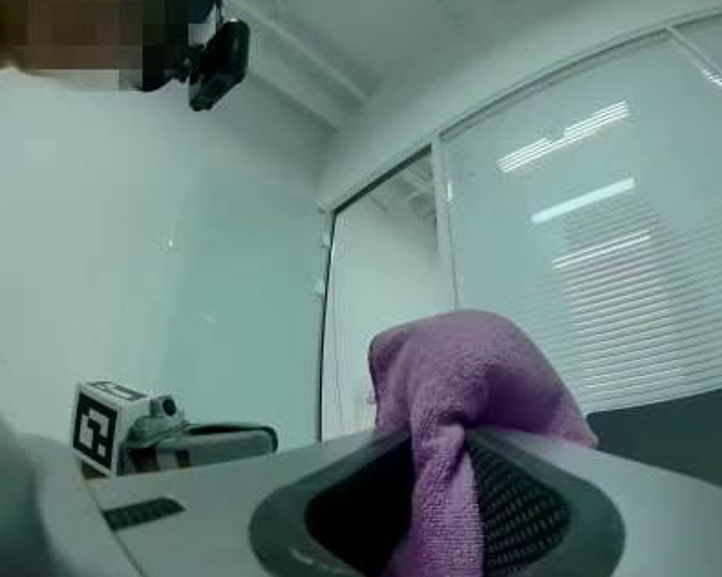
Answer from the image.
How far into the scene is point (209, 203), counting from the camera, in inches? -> approx. 59.6 in
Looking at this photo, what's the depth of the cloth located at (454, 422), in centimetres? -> approx. 9.1 cm
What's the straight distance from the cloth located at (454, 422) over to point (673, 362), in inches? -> approx. 29.7 in
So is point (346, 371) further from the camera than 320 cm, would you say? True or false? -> false
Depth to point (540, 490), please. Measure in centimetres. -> approx. 5.2 cm
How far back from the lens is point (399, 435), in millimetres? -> approx. 95 mm
